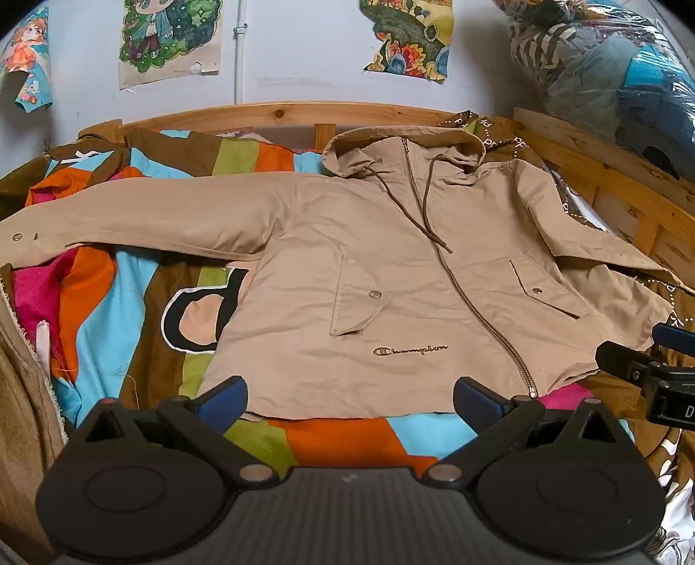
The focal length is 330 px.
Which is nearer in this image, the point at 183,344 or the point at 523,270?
the point at 183,344

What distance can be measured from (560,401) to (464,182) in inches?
18.89

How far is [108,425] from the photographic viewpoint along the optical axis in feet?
0.230

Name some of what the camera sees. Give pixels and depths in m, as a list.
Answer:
- jacket (391, 270): 0.450 m
- rumpled bedspread (130, 278): 0.282 m

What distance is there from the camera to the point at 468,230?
21.22 inches

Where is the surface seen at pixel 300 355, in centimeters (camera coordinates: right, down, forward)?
(-4.5, 4.9, 29.4)

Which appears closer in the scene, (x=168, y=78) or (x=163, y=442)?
(x=163, y=442)

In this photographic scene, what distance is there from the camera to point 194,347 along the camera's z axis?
0.301 metres

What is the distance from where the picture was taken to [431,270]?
46.0 centimetres

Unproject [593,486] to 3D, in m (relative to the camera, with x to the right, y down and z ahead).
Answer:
(0.050, 0.038, 0.044)

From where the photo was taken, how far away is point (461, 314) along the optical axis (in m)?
0.380

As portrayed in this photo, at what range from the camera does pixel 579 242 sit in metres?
0.439

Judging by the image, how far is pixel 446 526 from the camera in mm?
43

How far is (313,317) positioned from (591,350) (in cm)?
34.7

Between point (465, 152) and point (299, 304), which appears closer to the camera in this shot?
point (299, 304)

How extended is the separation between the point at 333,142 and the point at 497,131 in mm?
386

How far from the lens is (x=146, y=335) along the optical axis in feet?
0.873

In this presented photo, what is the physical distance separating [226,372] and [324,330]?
4.39 inches
